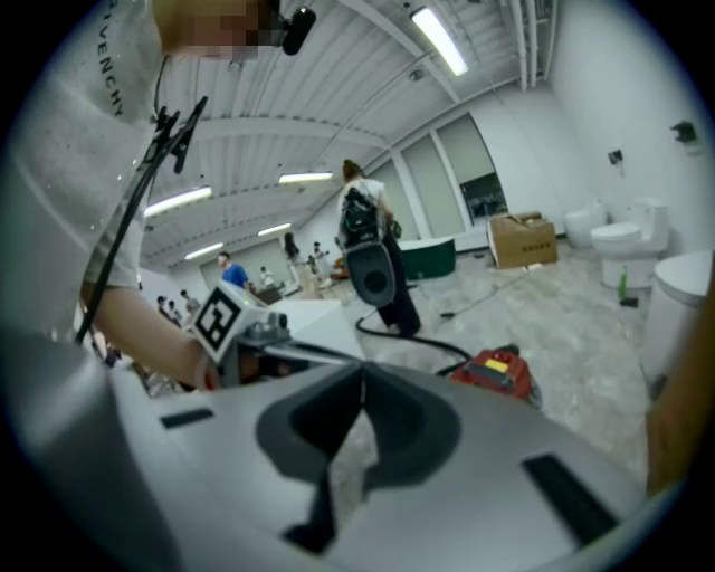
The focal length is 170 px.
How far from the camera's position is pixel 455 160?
260.0 cm

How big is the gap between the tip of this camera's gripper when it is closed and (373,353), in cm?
136.0

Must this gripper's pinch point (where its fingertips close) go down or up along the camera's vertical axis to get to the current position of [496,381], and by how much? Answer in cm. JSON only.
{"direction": "down", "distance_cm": 19.1}

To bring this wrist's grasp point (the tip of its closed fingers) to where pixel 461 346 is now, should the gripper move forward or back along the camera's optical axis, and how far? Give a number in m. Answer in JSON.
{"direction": "forward", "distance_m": 0.898}

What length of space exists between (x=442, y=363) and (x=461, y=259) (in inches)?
99.85

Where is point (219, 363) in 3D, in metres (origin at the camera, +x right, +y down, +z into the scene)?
(-0.130, 0.076, 0.118)

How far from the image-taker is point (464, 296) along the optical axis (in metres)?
1.62

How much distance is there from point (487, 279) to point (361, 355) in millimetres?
1701

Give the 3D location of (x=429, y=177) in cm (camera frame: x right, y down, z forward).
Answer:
(142.2, -218.7, 308.5)

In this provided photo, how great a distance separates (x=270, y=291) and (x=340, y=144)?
325.0cm

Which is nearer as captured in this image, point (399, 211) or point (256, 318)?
point (256, 318)

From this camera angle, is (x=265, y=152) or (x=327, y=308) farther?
(x=265, y=152)

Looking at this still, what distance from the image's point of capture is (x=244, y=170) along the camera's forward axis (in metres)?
2.29

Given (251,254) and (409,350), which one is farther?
(251,254)

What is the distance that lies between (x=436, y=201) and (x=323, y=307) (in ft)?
11.06

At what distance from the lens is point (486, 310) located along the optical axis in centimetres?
124.8

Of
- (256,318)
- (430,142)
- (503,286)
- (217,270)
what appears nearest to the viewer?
(256,318)

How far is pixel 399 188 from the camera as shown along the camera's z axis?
3.64 m

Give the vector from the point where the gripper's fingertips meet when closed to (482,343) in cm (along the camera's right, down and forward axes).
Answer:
(80.5, 36.5, 83.7)

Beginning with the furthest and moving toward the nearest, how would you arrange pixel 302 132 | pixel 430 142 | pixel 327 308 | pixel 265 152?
1. pixel 430 142
2. pixel 265 152
3. pixel 302 132
4. pixel 327 308

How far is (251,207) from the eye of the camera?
3.83 meters

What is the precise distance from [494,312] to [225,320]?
1617 millimetres

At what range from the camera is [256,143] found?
185.6cm

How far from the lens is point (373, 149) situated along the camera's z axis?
3.31m

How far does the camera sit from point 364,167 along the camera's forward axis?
12.506 ft

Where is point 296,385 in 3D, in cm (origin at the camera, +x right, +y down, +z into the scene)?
(-3.0, 4.9, 6.8)

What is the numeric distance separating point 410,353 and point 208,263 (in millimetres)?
6051
